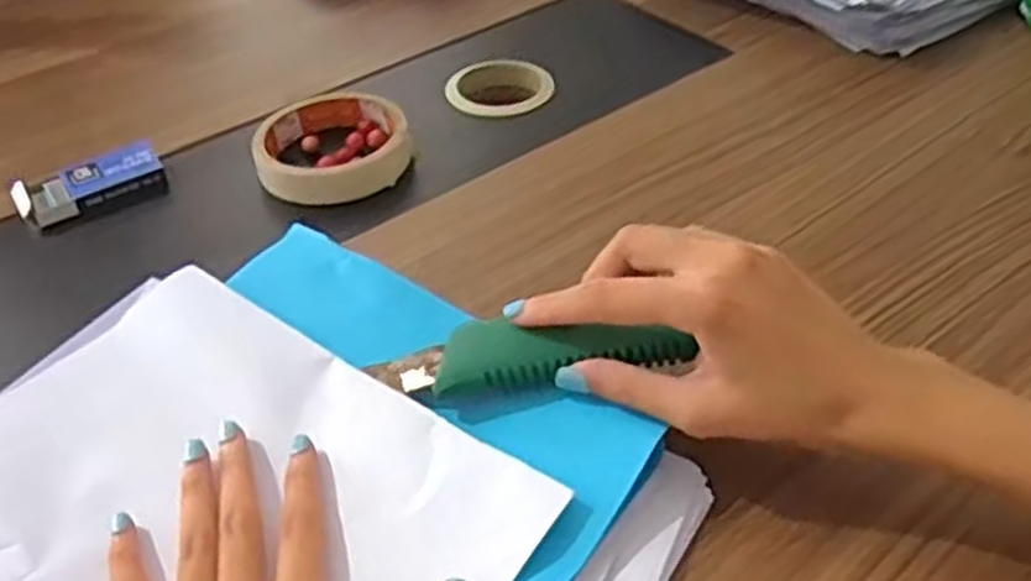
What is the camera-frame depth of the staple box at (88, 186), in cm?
52.9
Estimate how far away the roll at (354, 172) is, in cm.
54.9
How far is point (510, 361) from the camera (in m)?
0.364
